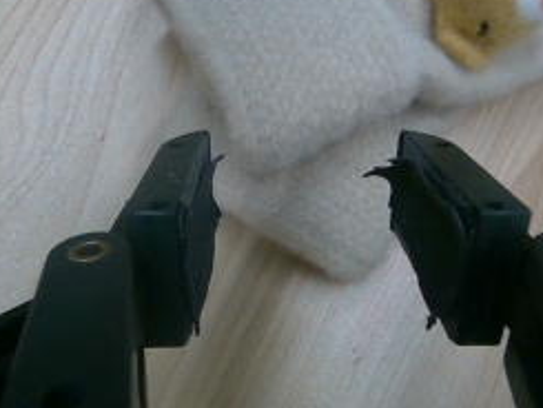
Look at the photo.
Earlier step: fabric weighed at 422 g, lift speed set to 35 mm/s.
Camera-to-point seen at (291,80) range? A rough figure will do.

13 cm

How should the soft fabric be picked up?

Pinch a thick part gently and lift slowly so it doesn't snag on the gripper's frayed pads.

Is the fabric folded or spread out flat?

Folded

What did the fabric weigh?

422 g

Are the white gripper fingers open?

They're open, but black, not white.

